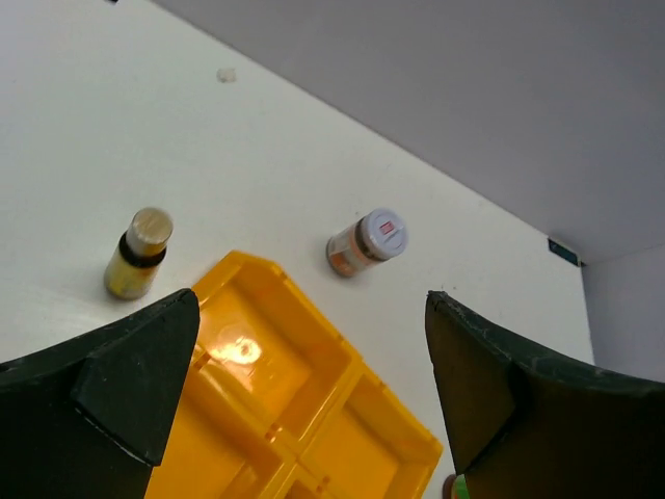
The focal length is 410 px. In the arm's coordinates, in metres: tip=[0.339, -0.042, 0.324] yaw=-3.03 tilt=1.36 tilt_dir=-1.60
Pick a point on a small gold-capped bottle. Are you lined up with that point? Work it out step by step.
Small gold-capped bottle: at (139, 254)
Where the gripper would land if it went straight down: (146, 387)
Error right in the picture ≈ -0.041 m
Error up in the picture ≈ 0.080 m
Picture right, in the arm's axes = (cos(yaw), sin(yaw)) = (cos(-3.03), sin(-3.03)) = (-0.994, -0.111)
Picture up, in the arm's axes = (-sin(yaw), cos(yaw)) = (0.111, -0.994)
Move = error right × picture right + error up × picture up = -0.041 × (-0.994, -0.111) + 0.080 × (0.111, -0.994) = (0.050, -0.075) m
New position = tip + move = (0.339, -0.042) + (0.050, -0.075) = (0.389, -0.117) m
Length of the move = √(0.050² + (-0.075)²) = 0.090 m
Lined up (within 0.02 m)? 0.090 ≥ 0.02, so no
